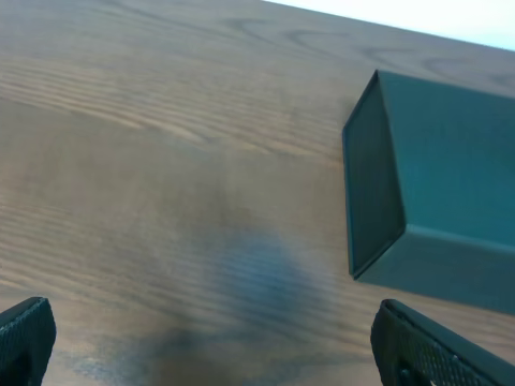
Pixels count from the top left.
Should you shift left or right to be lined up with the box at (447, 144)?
Horizontally, the box at (447, 144) is offset from the gripper to the right.

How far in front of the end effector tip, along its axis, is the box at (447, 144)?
Depth-wise, along the approach, the box at (447, 144) lies in front of the fingers by 18 cm.

